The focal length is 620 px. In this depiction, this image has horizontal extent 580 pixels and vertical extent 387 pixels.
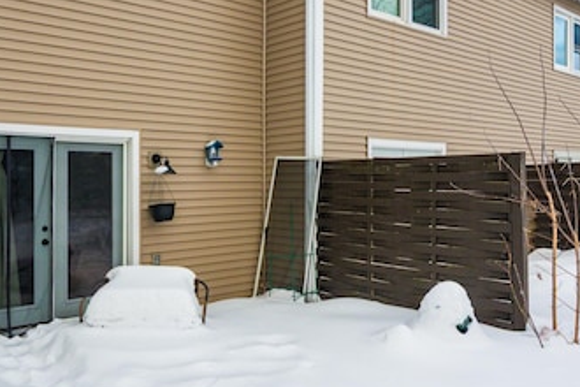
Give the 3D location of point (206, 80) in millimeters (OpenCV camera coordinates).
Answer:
(-961, -1299, 6980)

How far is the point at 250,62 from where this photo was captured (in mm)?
7490

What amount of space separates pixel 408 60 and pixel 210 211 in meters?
3.75

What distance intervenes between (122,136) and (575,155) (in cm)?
1031

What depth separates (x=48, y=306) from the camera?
5727 millimetres

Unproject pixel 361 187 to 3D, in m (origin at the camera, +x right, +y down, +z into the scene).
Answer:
(0.77, -0.07, 6.94)

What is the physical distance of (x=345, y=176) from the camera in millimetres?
7123

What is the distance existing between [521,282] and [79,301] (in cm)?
412

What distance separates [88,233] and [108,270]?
1.52ft

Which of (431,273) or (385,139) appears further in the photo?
(385,139)

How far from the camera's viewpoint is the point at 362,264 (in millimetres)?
6902

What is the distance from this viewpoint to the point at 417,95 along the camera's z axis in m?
8.98

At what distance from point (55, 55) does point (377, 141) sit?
4.31 metres

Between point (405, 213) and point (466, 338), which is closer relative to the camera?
point (466, 338)

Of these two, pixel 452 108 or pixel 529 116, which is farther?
pixel 529 116

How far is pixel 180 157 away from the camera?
21.9ft

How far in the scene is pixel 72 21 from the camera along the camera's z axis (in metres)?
5.77

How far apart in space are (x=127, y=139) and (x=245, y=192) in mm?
1702

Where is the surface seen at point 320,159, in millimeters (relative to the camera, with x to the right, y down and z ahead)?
(344, -402, 7279)

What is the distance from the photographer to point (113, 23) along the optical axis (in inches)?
239

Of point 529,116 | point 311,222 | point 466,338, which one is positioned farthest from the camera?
point 529,116

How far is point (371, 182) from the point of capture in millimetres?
6851

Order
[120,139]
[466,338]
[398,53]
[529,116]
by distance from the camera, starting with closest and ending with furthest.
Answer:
[466,338], [120,139], [398,53], [529,116]
